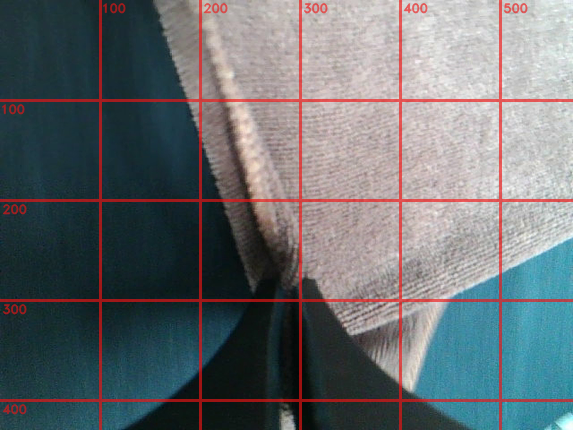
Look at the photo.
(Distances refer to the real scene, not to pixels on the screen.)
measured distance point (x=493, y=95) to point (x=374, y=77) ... 54 mm
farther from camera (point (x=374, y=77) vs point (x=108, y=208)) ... point (x=374, y=77)
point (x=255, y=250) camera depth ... 122 mm
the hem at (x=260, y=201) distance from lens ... 117 mm
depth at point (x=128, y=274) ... 108 mm
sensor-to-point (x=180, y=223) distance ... 112 mm
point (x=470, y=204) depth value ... 161 mm
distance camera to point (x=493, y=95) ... 160 mm
